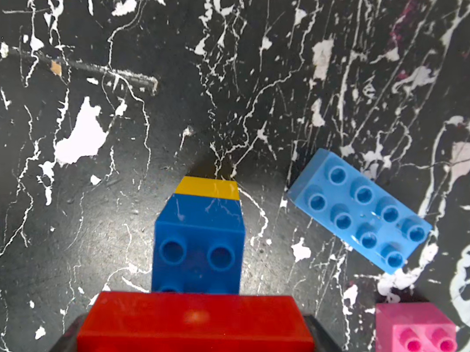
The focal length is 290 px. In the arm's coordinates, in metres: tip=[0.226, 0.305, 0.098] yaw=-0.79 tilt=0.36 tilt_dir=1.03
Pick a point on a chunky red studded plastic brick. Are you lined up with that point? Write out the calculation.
Chunky red studded plastic brick: at (195, 323)
Going straight down, the gripper lands at: (201, 328)
Offset right in the image ≈ -0.001 m
Offset up in the image ≈ 0.011 m
Image right, in the arm's axes = (cos(yaw), sin(yaw)) = (cos(-0.79), sin(-0.79)) = (0.704, -0.710)
Image up, in the arm's axes = (-sin(yaw), cos(yaw)) = (0.710, 0.704)
Move = offset right · image right + offset up · image up = -0.001 · (0.704, -0.710) + 0.011 · (0.710, 0.704) = (0.007, 0.008) m
New position = tip + move = (0.226, 0.305) + (0.007, 0.008) = (0.233, 0.313) m
Length of the move = √(0.007² + 0.008²) = 0.011 m
Lined up (within 0.02 m)? 0.011 < 0.02, so yes
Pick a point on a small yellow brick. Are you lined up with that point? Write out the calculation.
Small yellow brick: at (206, 186)
Going straight down, the gripper lands at: (201, 328)
Offset right in the image ≈ -0.004 m
Offset up in the image ≈ 0.032 m
Image right, in the arm's axes = (cos(yaw), sin(yaw)) = (cos(-0.79), sin(-0.79)) = (0.704, -0.710)
Image up, in the arm's axes = (-sin(yaw), cos(yaw)) = (0.710, 0.704)
Move = offset right · image right + offset up · image up = -0.004 · (0.704, -0.710) + 0.032 · (0.710, 0.704) = (0.020, 0.025) m
New position = tip + move = (0.226, 0.305) + (0.020, 0.025) = (0.246, 0.330) m
Length of the move = √(0.020² + 0.025²) = 0.032 m
Lined up (within 0.02 m)? 0.032 ≥ 0.02, so no
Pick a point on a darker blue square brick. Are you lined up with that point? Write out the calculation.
Darker blue square brick: at (197, 241)
Going straight down, the gripper lands at: (201, 328)
Offset right in the image ≈ -0.002 m
Offset up in the image ≈ 0.023 m
Image right, in the arm's axes = (cos(yaw), sin(yaw)) = (cos(-0.79), sin(-0.79)) = (0.704, -0.710)
Image up, in the arm's axes = (-sin(yaw), cos(yaw)) = (0.710, 0.704)
Move = offset right · image right + offset up · image up = -0.002 · (0.704, -0.710) + 0.023 · (0.710, 0.704) = (0.015, 0.018) m
New position = tip + move = (0.226, 0.305) + (0.015, 0.018) = (0.241, 0.323) m
Length of the move = √(0.015² + 0.018²) = 0.023 m
Lined up (within 0.02 m)? 0.023 ≥ 0.02, so no
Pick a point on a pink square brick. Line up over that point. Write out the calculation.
Pink square brick: at (416, 338)
Going straight down, the gripper lands at: (201, 328)
Offset right in the image ≈ 0.108 m
Offset up in the image ≈ -0.041 m
Image right, in the arm's axes = (cos(yaw), sin(yaw)) = (cos(-0.79), sin(-0.79)) = (0.704, -0.710)
Image up, in the arm's axes = (-sin(yaw), cos(yaw)) = (0.710, 0.704)
Move = offset right · image right + offset up · image up = 0.108 · (0.704, -0.710) + (-0.041) · (0.710, 0.704) = (0.047, -0.106) m
New position = tip + move = (0.226, 0.305) + (0.047, -0.106) = (0.273, 0.199) m
Length of the move = √(0.047² + (-0.106)²) = 0.116 m
Lined up already (within 0.02 m)? 0.116 ≥ 0.02, so no
